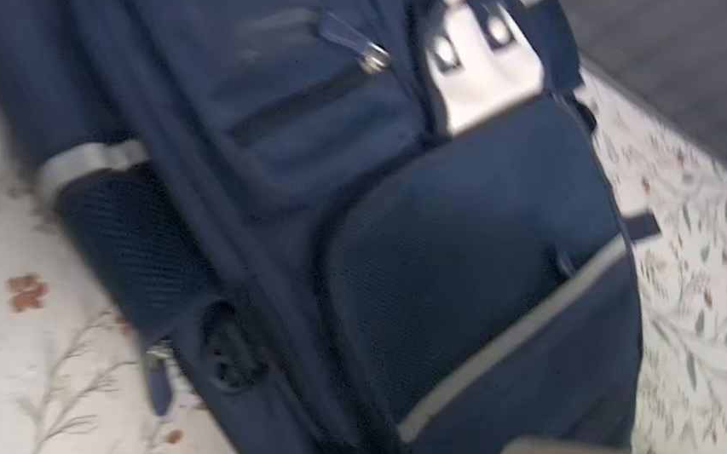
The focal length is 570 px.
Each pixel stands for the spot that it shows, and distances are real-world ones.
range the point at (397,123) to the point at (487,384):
13.9 centimeters.
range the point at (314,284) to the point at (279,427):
6.5 centimeters.
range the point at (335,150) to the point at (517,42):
18.4 centimeters.
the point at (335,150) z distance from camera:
28.5 centimeters.
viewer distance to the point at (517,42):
41.0 centimeters.
